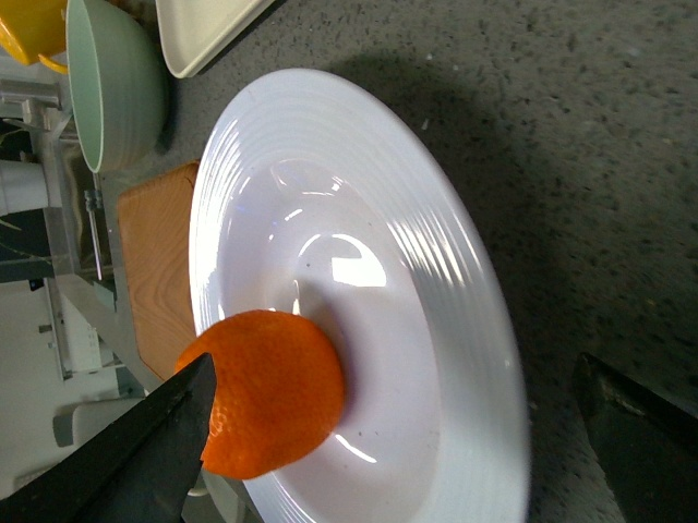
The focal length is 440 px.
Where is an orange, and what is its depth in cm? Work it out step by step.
Pixel: (279, 378)
Opposite edges: (242, 312), (285, 463)
Size in the image = √((285 − 242)² + (463 − 312)²) = 157 px
Actual size ≈ 6.6 cm
Distance = focal length × actual size ÷ size in the image = 440 × 6.6 ÷ 157 = 18.5 cm
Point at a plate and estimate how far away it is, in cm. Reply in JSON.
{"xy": [328, 218], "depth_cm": 18.9}
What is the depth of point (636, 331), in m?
0.107
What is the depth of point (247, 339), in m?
0.180
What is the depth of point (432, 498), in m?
0.129
